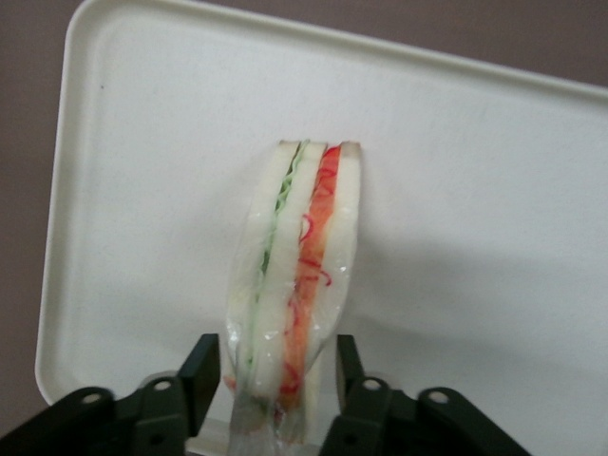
hand lined up w/ the tray seen at <474, 190> to within 5cm? -> No.
What do the fingertips have to move, sideways, up/down and forward/back, to reach the sandwich seen at <295, 267> (centimetres)? -> Right by 0.8cm, up by 3.9cm and back by 0.1cm.
Please estimate how far the tray seen at <474, 190> lies ahead of the gripper tips along its pointing axis. Give it in centimetres. -> 5.5cm.
